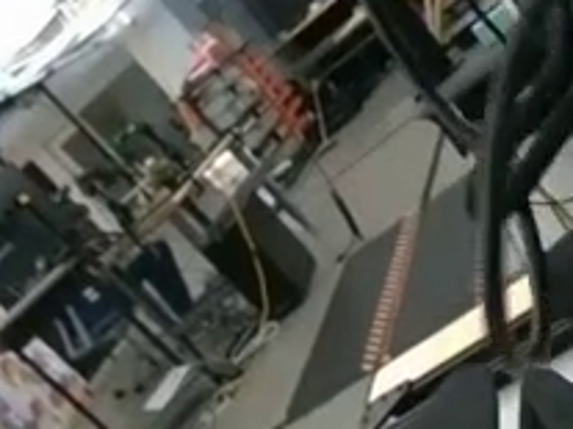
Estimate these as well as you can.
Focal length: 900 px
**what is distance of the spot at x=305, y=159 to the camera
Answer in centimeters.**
~564.6 cm

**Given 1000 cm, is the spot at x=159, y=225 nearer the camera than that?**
Yes

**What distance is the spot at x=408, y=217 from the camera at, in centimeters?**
~440.3 cm

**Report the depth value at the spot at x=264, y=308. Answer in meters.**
~4.708 m

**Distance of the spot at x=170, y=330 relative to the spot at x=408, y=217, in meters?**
~1.300 m

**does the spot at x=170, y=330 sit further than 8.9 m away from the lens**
No

